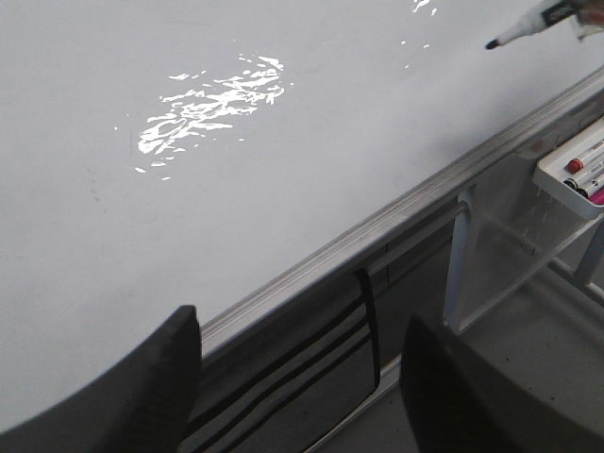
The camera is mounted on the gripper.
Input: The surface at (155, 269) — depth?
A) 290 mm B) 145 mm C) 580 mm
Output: A
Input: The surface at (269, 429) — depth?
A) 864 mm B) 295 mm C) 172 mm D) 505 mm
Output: D
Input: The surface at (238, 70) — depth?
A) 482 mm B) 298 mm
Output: B
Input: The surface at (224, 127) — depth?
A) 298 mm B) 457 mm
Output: A
